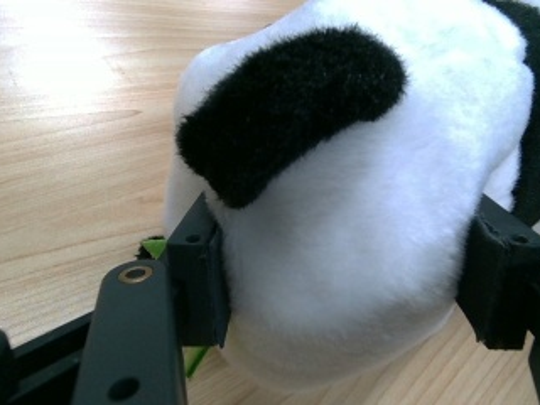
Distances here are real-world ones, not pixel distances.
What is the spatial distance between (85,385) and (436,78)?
10.1 centimetres

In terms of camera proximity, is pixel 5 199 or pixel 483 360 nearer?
pixel 5 199

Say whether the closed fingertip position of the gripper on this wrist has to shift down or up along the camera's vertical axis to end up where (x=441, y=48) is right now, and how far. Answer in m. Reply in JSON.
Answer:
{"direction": "up", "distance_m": 0.045}

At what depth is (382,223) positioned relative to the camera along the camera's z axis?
0.079m

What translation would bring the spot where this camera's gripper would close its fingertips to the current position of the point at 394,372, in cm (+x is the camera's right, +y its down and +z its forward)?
(4.0, 7.9, 5.8)

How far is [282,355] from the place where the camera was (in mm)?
90

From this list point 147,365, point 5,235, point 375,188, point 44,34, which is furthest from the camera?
point 44,34

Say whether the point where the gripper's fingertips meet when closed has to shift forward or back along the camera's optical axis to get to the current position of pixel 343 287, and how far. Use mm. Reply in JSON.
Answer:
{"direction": "back", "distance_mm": 30}

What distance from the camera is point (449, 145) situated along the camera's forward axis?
0.084 meters

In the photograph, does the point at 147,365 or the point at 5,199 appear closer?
the point at 147,365

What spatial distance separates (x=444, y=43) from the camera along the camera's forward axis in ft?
0.326

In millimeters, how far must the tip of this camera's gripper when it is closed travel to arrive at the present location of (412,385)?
113

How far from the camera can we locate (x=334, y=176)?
0.078 meters

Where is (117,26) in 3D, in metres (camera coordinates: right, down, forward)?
(-0.103, -0.120, 0.256)

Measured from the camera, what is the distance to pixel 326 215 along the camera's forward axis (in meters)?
0.079

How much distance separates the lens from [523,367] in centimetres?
19.4

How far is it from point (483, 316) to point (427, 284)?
0.042 ft

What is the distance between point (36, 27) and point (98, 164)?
4.39 inches

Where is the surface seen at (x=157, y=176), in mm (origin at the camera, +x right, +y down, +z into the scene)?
(-57, -13, 192)

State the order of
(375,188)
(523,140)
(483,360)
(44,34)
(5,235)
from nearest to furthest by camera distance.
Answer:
(375,188)
(523,140)
(5,235)
(483,360)
(44,34)

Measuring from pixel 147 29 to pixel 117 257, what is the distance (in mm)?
181

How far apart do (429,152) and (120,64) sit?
0.213 meters

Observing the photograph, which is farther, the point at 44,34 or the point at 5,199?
the point at 44,34

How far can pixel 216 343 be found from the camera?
0.269 feet

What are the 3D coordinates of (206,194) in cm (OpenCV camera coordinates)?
(-1.6, -0.2, 9.8)

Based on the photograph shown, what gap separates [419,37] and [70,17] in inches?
9.26

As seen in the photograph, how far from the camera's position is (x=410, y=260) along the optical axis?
7.9 cm
